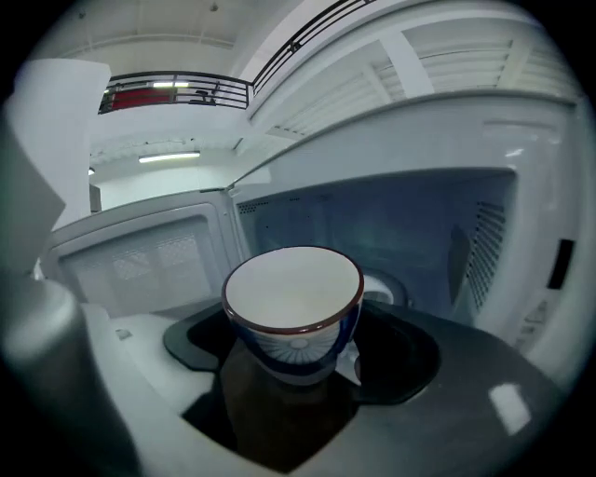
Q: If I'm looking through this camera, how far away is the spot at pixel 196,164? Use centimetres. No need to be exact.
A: 257 cm.
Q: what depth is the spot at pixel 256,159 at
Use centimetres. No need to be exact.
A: Looks like 353 cm.
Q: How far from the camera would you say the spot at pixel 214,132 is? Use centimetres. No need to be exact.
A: Roughly 190 cm.
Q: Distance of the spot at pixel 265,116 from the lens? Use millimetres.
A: That's 1719 mm.
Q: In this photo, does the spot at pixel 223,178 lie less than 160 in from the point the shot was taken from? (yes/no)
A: Yes.
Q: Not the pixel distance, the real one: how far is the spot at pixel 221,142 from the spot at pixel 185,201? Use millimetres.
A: It comes to 3445 mm.
